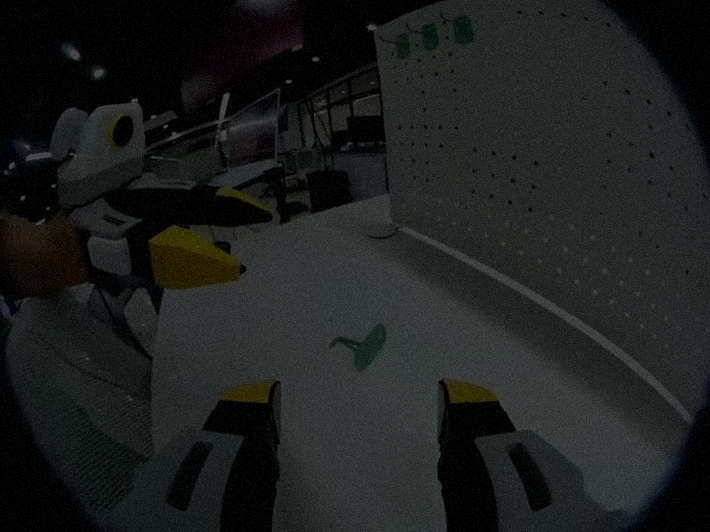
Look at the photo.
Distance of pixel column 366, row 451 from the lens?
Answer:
Close to 12.3 cm.
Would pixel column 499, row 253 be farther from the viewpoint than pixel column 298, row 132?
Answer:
No
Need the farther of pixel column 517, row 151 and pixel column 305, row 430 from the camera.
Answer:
Pixel column 517, row 151 is further away.
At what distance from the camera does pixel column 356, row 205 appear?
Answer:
Maybe 54.6 cm.
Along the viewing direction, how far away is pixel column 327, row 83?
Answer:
That's 404.7 cm.
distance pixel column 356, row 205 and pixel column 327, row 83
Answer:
They're about 553.1 cm apart.
